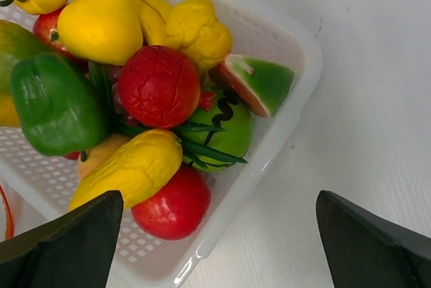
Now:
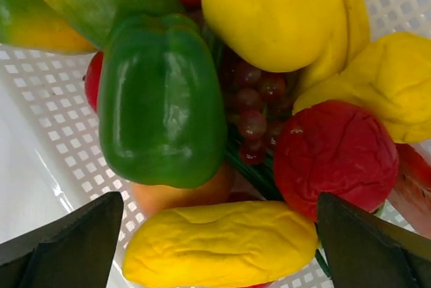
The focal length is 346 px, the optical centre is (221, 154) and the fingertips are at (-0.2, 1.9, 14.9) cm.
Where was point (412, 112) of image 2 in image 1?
[185, 33]
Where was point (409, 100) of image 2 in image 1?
[181, 28]
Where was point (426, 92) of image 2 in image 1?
[188, 19]
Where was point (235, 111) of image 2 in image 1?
[112, 97]
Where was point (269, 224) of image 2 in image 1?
[138, 142]
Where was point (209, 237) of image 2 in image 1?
[105, 168]
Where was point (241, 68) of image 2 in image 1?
[111, 74]
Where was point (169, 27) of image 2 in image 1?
[35, 56]
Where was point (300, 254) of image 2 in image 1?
[156, 147]
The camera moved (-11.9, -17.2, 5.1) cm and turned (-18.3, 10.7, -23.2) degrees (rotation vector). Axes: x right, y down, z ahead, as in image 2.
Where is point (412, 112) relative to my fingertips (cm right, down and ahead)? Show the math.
Same point in image 1: (185, 33)
Lens distortion: small
With the camera's turn undone = (185, 33) rotated by (18.3, -10.7, 23.2) degrees = (194, -136)
Shift in y = -136 - 112 = -248 px
Pixels from centre = -136 - 154 = -290 px
Depth = (focal length * move down - pixels from centre * move ahead) / shift = (346 * (-17.2) - (-290) * 5.1) / (-248) = (-5951.2 - (-1479)) / (-248) = -4472.2 / (-248) = 18.0 cm
Right of the camera ≈ 10.1 cm
Down from the camera ≈ -2.2 cm
From the fingertips = (right, down, depth) - fingertips = (10.1, -2.2, 18.0) - (-0.2, 1.9, 14.9) = (10.3, -4.1, 3.1) cm
Is that point where the fingertips would close? no
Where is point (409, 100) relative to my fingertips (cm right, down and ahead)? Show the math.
Same point in image 1: (181, 28)
Lens distortion: small
With the camera's turn undone = (181, 28) rotated by (18.3, -10.7, 23.2) degrees = (192, -145)
Shift in y = -145 - 100 = -245 px
Pixels from centre = -145 - 154 = -299 px
Depth = (focal length * move down - pixels from centre * move ahead) / shift = (346 * (-17.2) - (-299) * 5.1) / (-245) = (-5951.2 - (-1524.9)) / (-245) = -4426.3 / (-245) = 18.1 cm
Right of the camera = (x - centre x) * depth / focal length = (409 - 221) * 18.1 / 346 = 9.8 cm
Down from the camera = (y - centre y) * depth / focal length = (100 - 154) * 18.1 / 346 = -2.8 cm
From the fingertips = (right, down, depth) - fingertips = (9.8, -2.8, 18.1) - (-0.2, 1.9, 14.9) = (10.0, -4.7, 3.2) cm
Is that point where the fingertips would close? no
